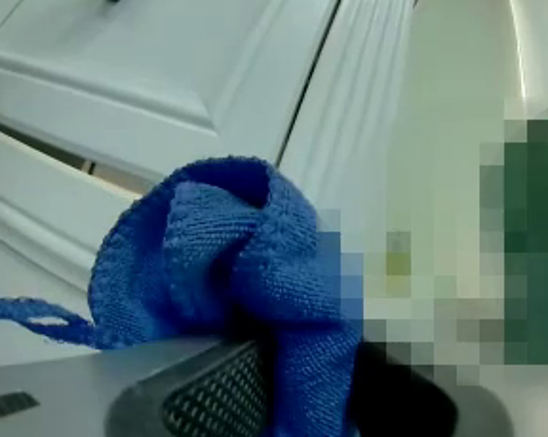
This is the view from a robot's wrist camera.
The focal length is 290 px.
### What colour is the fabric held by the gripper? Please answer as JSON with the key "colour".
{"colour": "blue"}

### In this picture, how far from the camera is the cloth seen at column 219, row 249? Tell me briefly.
Somewhere near 8.5 cm.

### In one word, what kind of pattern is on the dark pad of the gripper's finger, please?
Crosshatch

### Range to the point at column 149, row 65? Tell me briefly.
I'd say 14.7 cm.

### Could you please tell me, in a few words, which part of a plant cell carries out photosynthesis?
The chloroplast

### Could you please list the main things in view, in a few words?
Gripper, cloth, cabinet doors or drawers

